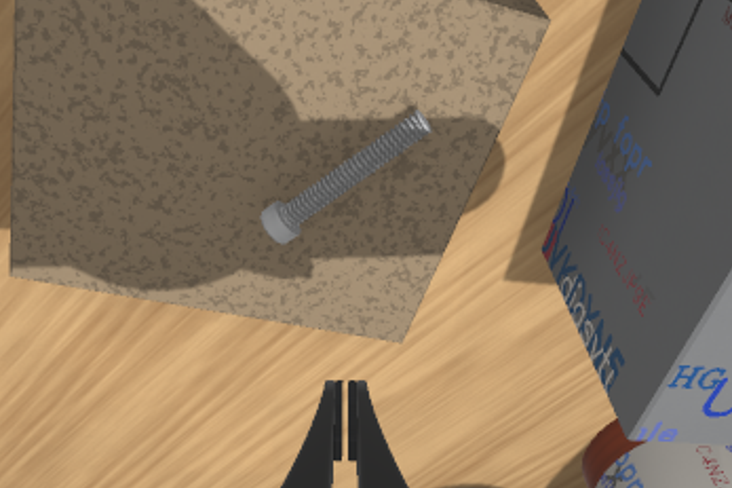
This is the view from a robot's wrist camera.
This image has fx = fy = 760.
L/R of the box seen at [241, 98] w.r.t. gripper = left
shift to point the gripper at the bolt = 0.1 centimetres to the left / 3.7 centimetres up
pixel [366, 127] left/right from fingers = 0.4 centimetres to the right
